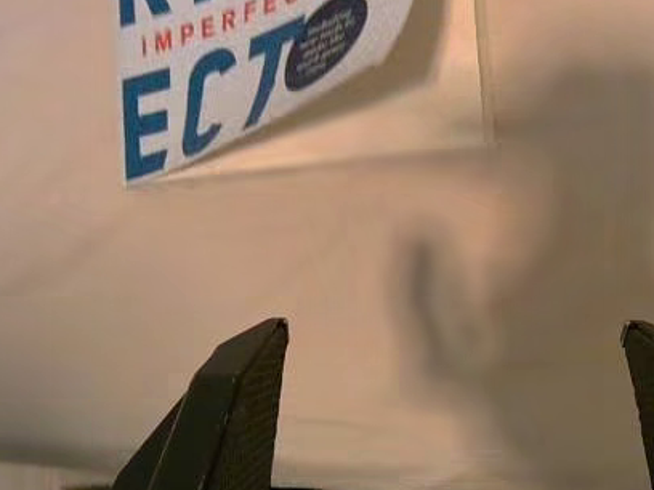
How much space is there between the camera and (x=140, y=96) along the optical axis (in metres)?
0.265

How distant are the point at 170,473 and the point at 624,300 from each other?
166mm

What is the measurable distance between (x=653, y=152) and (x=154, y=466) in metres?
0.179

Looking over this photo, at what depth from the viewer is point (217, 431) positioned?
77 millimetres

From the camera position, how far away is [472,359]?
21.2 cm

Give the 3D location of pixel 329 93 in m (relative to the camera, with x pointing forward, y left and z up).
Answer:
(0.236, -0.001, 0.054)

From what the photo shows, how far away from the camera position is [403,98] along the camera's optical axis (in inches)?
8.92

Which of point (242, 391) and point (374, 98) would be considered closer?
point (242, 391)

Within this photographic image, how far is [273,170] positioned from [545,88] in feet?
0.328

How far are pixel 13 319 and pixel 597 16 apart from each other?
0.249 meters

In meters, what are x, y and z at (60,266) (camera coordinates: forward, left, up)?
(0.270, 0.105, -0.009)

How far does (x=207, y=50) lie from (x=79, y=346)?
12.6 centimetres

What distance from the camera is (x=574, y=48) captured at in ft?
0.681

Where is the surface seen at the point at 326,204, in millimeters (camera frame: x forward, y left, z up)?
(233, 0, 15)

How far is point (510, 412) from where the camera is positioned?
21.3cm

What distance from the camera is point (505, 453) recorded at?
222 mm

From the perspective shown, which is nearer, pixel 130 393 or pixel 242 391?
pixel 242 391

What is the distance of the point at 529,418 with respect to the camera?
0.212 metres

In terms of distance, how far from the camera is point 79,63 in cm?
27.8

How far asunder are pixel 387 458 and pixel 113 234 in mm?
136
